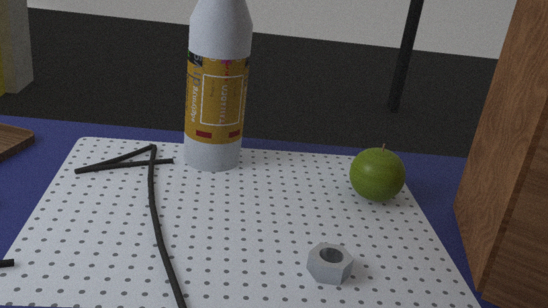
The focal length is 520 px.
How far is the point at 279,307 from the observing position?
46.0cm

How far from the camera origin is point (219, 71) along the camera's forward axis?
0.610m

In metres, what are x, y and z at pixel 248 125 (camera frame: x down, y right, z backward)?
(-0.159, -0.146, -2.909)

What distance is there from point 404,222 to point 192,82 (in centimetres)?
30.5

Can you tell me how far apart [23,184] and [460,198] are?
0.516 m

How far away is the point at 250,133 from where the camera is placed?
2.814 metres

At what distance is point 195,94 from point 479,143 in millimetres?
339

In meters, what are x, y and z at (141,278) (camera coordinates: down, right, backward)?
(0.113, -0.121, -0.473)

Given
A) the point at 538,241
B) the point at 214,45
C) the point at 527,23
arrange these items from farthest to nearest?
the point at 214,45 > the point at 527,23 > the point at 538,241

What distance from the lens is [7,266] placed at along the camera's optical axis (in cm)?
46.2

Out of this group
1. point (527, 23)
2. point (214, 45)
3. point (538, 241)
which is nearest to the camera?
point (538, 241)

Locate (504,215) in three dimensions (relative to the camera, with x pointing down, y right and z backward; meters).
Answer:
(0.057, 0.211, -0.475)

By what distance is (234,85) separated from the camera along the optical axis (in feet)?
2.054

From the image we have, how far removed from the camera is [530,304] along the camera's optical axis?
474mm

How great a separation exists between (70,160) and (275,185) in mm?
260

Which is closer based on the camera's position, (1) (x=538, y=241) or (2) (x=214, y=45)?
(1) (x=538, y=241)

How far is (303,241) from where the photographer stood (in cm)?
55.4

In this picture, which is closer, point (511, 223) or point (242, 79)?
point (511, 223)

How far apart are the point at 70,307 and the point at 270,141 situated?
409 millimetres

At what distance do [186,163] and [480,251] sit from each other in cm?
37.1

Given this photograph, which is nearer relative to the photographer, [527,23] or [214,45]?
[527,23]

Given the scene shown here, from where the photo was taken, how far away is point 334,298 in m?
0.479

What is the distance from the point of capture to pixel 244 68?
2.059 feet
